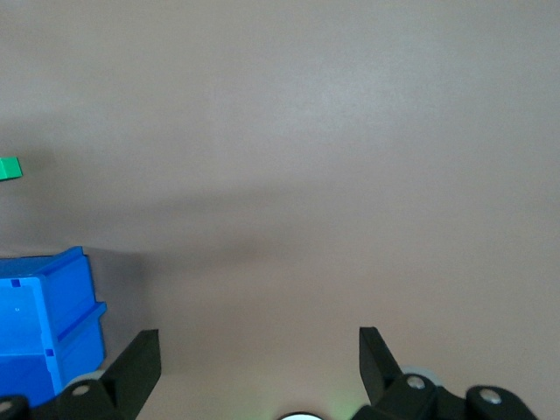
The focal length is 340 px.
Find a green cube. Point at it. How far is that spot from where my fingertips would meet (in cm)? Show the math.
Where the fingertips would meet: pixel (259, 334), depth ≈ 16.4 cm
Green cube: pixel (8, 166), depth ≈ 57.6 cm
Ahead = object depth - fingertip depth = 57.6 - 16.4 = 41.2 cm
Right of the fingertips ≈ -46.0 cm
Down from the fingertips ≈ -13.7 cm
Distance = √(ahead² + right² + down²) = √(41.2² + (-46.0)² + (-13.7)²) = 63.3 cm
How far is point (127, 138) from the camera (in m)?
0.590
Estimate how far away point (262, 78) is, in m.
0.560
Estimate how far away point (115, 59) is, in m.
0.563
